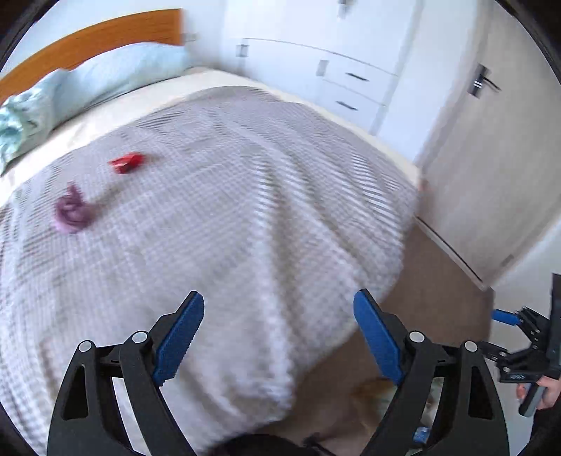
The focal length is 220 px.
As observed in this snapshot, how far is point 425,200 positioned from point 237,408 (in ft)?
4.23

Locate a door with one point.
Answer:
(491,158)

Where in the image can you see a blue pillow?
(116, 77)

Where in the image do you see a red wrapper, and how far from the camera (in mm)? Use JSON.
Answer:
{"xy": [127, 163], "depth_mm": 335}

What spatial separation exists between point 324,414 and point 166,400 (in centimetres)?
57.9

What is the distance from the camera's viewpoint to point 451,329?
2.334 ft

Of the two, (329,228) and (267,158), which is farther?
(267,158)

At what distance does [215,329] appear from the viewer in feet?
0.68

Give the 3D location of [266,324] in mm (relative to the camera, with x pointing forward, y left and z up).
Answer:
(217, 11, -95)

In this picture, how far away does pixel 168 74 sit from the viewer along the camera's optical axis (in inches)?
32.65

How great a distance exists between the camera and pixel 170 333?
0.07 metres

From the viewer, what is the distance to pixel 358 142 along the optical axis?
0.53m

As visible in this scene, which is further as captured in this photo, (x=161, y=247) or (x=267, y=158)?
(x=267, y=158)

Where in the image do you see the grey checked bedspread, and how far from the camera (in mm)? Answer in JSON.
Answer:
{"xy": [228, 217], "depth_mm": 308}

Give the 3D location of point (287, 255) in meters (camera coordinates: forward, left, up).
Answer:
(0.282, -0.014, -0.025)

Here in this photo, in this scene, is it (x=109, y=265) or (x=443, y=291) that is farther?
(x=443, y=291)

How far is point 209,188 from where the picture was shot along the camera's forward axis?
341mm

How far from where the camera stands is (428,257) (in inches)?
38.27

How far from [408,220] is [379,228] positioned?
0.12 metres

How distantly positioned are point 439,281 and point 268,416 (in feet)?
3.65

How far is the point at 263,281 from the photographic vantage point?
0.24 m
